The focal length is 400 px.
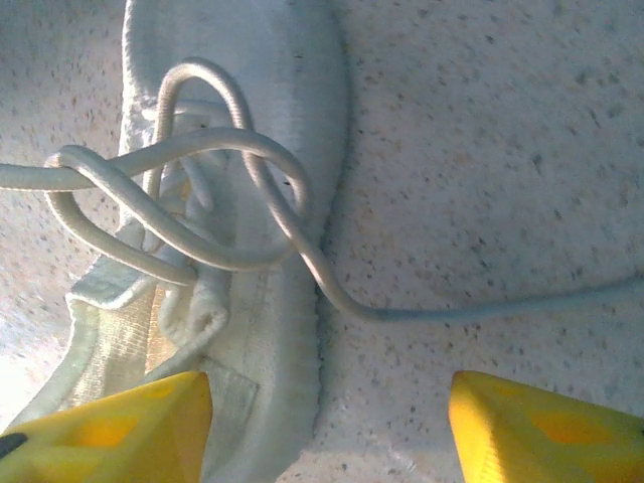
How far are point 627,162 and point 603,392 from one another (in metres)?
0.080

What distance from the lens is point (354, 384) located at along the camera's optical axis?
165 millimetres

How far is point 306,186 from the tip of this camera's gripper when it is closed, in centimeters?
5.7

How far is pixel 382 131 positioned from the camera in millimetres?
159

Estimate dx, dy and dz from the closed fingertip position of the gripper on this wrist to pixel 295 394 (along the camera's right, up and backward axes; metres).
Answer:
(-0.012, -0.021, -0.054)

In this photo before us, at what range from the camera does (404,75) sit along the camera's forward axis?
0.156m

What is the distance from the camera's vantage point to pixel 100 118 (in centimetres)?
20.7

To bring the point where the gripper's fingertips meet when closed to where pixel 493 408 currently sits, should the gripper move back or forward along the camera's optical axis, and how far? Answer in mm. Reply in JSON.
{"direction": "back", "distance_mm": 21}

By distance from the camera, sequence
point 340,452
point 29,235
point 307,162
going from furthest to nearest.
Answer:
point 29,235, point 340,452, point 307,162

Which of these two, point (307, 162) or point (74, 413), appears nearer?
point (74, 413)

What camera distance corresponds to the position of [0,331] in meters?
0.236

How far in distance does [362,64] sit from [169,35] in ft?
0.253

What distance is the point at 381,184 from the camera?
160 mm

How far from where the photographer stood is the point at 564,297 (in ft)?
0.458

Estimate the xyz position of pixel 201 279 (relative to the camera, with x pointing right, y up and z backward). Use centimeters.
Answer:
(-3.9, -1.1, -12.6)

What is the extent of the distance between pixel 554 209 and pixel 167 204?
0.455ft

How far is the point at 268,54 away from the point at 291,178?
0.194 feet

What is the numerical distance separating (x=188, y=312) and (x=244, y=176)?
5.2cm

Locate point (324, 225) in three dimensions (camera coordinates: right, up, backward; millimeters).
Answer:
(0, 8, -163)

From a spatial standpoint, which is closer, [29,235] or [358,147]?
[358,147]

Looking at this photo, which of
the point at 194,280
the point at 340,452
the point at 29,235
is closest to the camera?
the point at 194,280

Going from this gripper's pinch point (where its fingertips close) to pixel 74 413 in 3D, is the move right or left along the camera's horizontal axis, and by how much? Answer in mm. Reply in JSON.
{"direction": "left", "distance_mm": 47}

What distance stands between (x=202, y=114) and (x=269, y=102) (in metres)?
0.024

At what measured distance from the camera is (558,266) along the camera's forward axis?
0.140m

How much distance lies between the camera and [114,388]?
13.3 centimetres

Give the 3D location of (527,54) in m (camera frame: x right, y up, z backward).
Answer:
(0.074, 0.069, -0.142)

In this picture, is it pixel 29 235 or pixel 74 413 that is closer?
pixel 74 413
